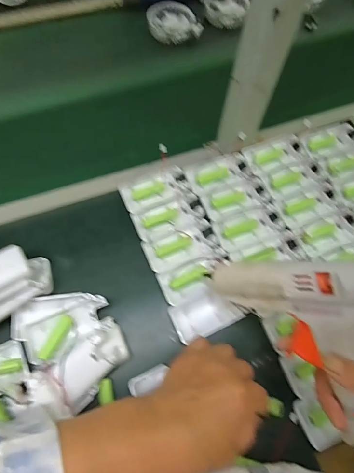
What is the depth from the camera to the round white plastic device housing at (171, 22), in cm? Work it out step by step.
Edge pixels: (147, 26), (203, 26)
Actual span across the line of sight ≈ 11.3 cm
Span in pixels = 203 − 147 = 56 px
Focal length ≈ 310 px
Distance = focal length × actual span ÷ span in pixels = 310 × 11.3 ÷ 56 = 62.6 cm
